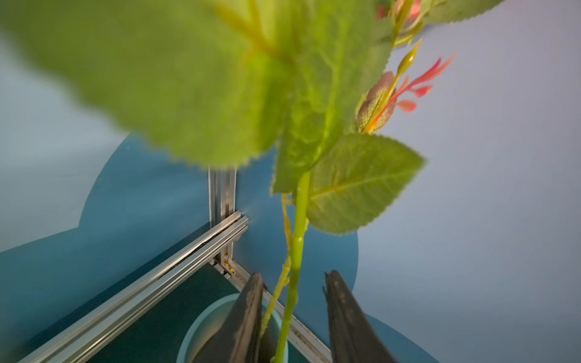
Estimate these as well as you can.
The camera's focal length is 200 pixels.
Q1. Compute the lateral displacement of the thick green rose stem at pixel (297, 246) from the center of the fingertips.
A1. Left 0.2 cm.

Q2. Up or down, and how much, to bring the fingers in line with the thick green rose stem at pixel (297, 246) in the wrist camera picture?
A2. Up 2.4 cm.

